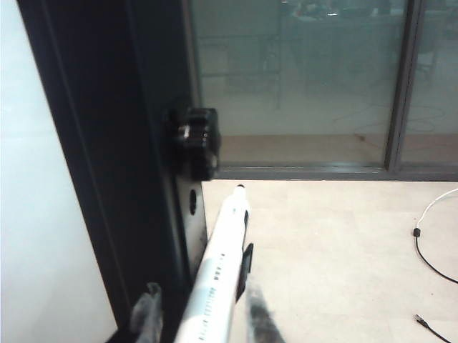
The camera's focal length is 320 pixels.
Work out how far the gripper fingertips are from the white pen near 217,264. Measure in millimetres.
Around 16 mm, I'd say.
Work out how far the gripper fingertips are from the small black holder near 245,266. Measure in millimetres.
Around 26 mm, I'd say.
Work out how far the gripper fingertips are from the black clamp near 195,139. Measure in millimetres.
Around 46 mm, I'd say.
